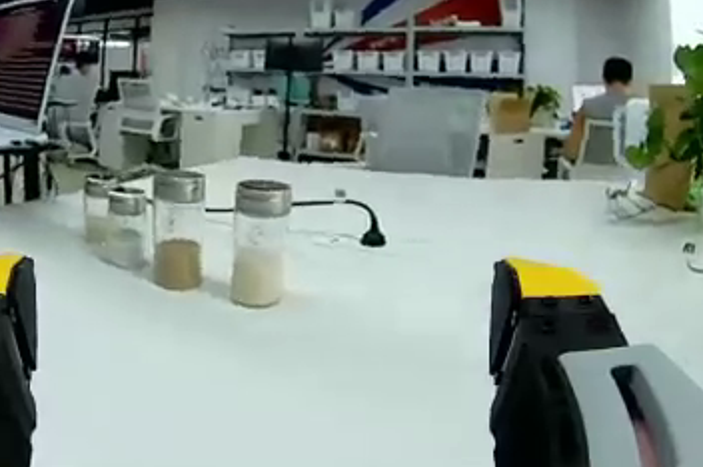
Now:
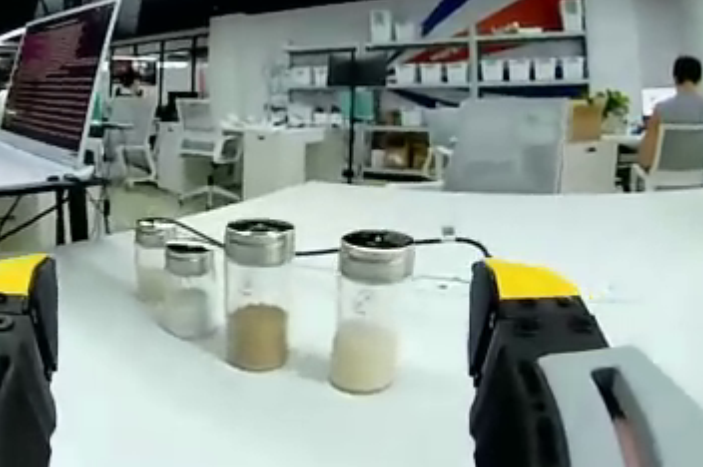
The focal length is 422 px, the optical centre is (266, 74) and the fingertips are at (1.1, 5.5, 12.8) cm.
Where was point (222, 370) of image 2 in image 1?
[151, 289]
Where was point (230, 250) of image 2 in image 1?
[157, 192]
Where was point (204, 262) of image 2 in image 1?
[138, 205]
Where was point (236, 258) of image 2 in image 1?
[160, 196]
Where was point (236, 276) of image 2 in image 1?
[162, 215]
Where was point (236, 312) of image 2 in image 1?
[162, 243]
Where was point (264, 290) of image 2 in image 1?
[182, 223]
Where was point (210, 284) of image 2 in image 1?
[142, 225]
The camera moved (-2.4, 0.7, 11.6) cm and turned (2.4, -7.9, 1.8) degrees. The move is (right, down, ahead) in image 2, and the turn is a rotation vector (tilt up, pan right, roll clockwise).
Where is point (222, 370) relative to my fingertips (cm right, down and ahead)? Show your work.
In image 1: (151, 289)
Lens distortion: too large to triangulate
Estimated depth ≈ 27.8 cm
Right of the camera ≈ -3.6 cm
Down from the camera ≈ 23.9 cm
Offset = (right, down, depth) - fingertips = (-3.6, 23.9, 27.8) - (1.1, 5.5, 12.8) = (-4.7, 18.4, 15.0) cm
Would the fingertips close on that exact spot? no
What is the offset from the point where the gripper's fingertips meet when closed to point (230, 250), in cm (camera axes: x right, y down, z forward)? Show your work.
In image 1: (157, 192)
Lens distortion: too large to triangulate
Estimated depth ≈ 29.5 cm
Right of the camera ≈ -2.7 cm
Down from the camera ≈ 13.2 cm
Offset = (right, down, depth) - fingertips = (-2.7, 13.2, 29.5) - (1.1, 5.5, 12.8) = (-3.8, 7.7, 16.7) cm
Would the fingertips close on that exact spot? no
